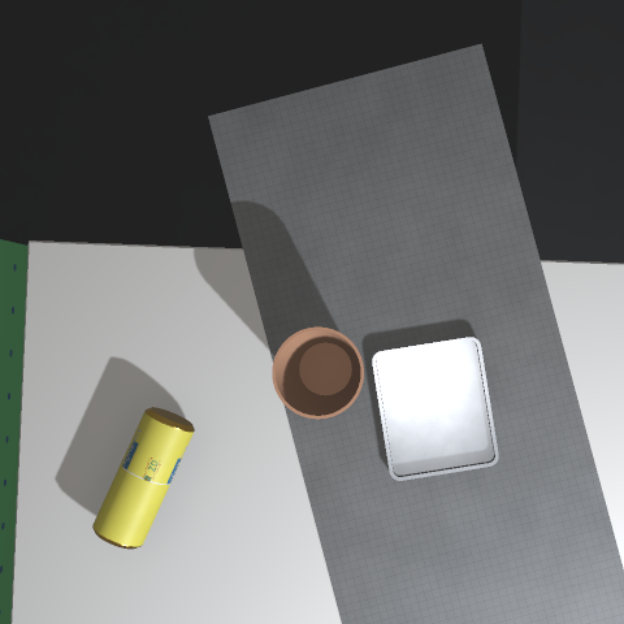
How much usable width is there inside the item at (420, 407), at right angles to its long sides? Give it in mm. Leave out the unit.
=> 105
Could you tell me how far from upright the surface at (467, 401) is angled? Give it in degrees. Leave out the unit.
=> 90
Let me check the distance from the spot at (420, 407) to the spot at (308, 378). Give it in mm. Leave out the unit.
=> 119
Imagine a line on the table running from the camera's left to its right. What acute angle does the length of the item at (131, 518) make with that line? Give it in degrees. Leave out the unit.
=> 66
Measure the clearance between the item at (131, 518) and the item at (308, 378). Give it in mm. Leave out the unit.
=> 109
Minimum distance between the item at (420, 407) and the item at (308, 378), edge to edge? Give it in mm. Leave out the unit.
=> 16
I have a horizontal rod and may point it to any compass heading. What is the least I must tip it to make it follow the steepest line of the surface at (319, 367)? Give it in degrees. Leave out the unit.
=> 0
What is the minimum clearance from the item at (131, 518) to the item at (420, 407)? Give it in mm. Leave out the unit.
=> 187
